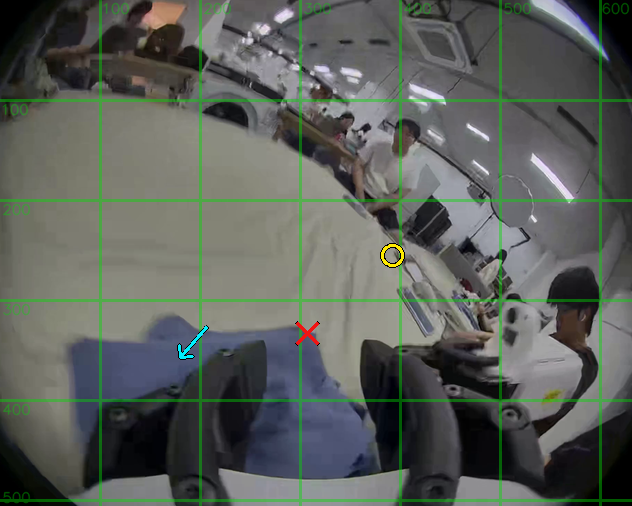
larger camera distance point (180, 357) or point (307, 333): Point (307, 333)
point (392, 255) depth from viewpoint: 27.5 in
